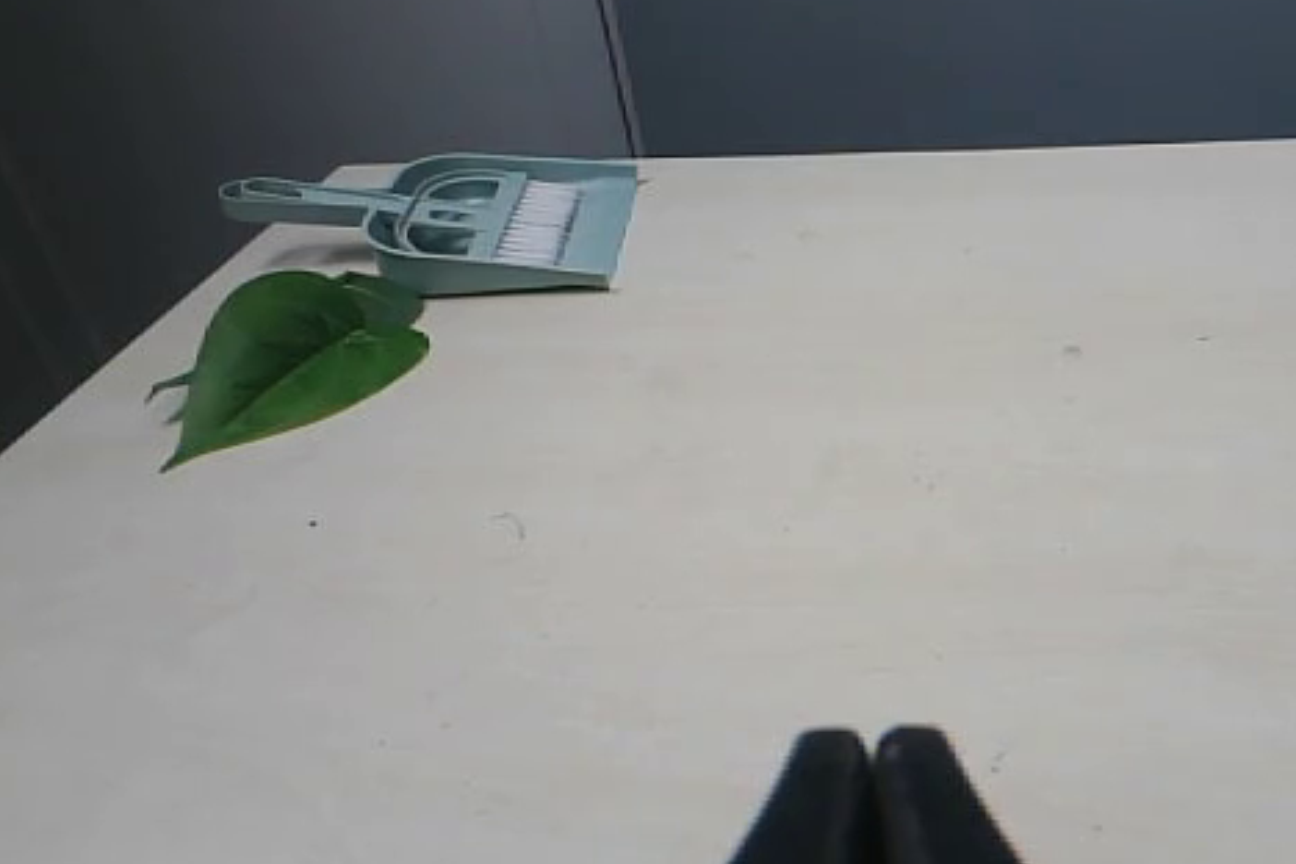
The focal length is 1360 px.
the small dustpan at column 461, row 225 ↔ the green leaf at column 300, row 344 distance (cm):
10.1
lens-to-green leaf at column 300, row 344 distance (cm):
54.9
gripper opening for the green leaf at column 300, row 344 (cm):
9.0
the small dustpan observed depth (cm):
61.6
